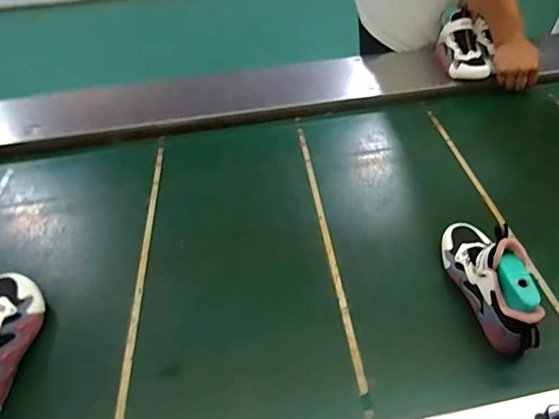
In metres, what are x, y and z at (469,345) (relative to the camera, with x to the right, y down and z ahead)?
(0.263, 0.188, 0.562)

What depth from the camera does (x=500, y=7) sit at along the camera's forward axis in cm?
97.1

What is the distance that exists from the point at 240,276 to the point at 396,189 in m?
0.344

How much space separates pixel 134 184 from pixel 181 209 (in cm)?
14.5

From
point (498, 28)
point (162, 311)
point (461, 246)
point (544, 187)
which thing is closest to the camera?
point (461, 246)

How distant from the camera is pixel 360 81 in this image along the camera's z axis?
3.778ft

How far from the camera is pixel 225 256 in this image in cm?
76.1

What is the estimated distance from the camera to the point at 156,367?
0.630 meters

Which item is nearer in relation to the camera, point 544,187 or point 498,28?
point 544,187

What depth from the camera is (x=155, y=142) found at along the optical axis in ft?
3.552

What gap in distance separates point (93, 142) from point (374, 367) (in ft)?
2.712

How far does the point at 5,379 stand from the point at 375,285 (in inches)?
20.42

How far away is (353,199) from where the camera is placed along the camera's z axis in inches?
33.29

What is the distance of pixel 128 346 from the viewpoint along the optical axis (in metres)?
0.665

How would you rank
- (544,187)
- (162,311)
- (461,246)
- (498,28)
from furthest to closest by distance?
(498,28), (544,187), (162,311), (461,246)

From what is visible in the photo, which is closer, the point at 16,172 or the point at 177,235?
the point at 177,235

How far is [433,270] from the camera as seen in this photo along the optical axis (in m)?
0.680

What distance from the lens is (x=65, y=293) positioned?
31.36 inches

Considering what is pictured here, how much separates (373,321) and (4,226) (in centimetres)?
72.1

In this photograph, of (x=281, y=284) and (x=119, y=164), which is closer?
(x=281, y=284)

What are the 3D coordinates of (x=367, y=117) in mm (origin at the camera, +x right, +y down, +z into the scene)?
(213, -212, 1058)

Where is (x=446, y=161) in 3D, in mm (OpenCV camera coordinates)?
(341, -97, 879)

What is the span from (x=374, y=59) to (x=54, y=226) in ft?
2.939
